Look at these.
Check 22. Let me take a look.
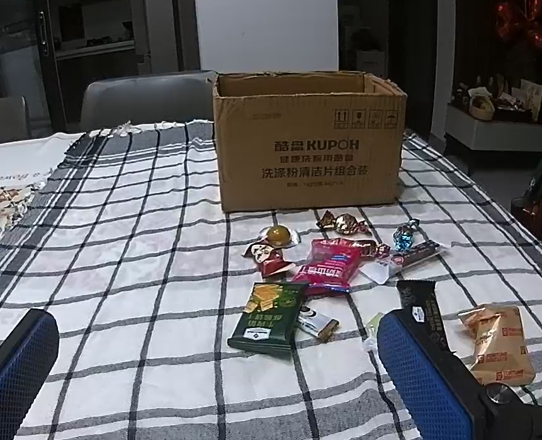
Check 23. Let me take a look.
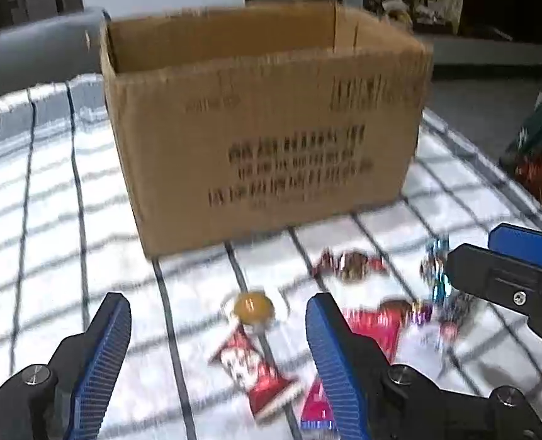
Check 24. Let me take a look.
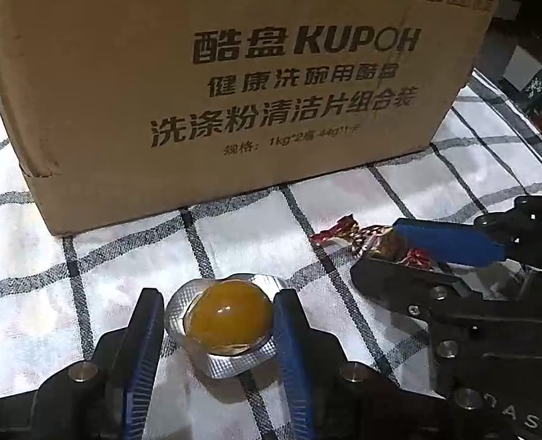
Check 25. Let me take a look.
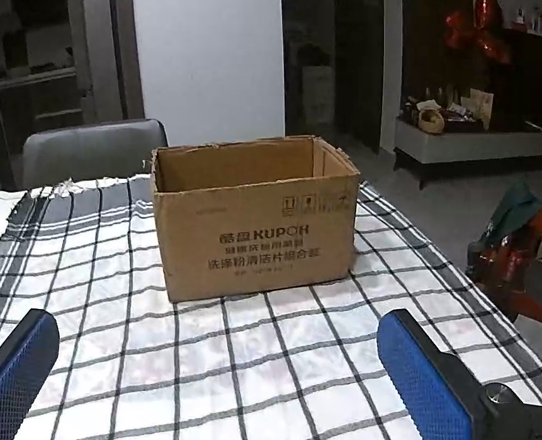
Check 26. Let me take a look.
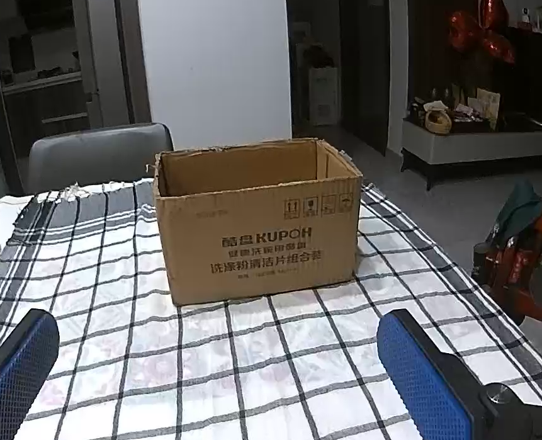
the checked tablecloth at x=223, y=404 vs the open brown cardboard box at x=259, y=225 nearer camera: checked tablecloth
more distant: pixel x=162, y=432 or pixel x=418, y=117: pixel x=418, y=117
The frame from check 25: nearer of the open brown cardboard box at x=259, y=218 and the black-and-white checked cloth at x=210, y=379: black-and-white checked cloth
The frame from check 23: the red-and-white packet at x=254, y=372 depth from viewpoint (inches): 8.3
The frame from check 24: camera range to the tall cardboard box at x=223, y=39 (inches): 4.5
